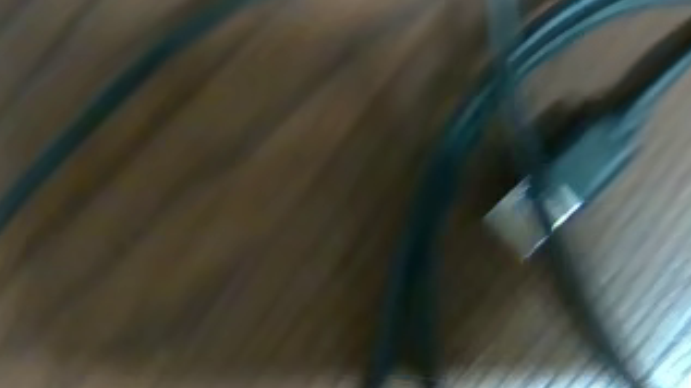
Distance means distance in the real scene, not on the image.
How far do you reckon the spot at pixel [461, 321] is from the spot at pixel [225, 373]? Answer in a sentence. That's roughly 5.2 centimeters.
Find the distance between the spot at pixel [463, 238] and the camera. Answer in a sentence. Its depth is about 14.8 centimeters.
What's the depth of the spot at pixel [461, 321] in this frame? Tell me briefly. About 14.8 centimeters.
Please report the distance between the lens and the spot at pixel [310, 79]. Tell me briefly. Depth: 15.3 centimeters.
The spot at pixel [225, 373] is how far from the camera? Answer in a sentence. I'd say 15.8 centimeters.
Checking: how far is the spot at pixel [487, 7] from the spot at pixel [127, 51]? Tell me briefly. Roughly 7.7 centimeters.
